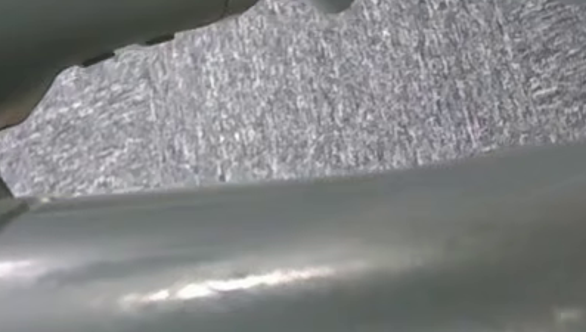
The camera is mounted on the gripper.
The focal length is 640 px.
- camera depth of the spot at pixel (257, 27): 0.677 meters
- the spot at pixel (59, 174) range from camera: 0.726 meters
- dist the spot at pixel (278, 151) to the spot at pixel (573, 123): 0.284 meters
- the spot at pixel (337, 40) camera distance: 0.633 meters
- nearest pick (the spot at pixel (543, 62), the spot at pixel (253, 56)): the spot at pixel (543, 62)
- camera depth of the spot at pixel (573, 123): 0.513 meters
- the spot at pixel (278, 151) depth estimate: 0.644 meters
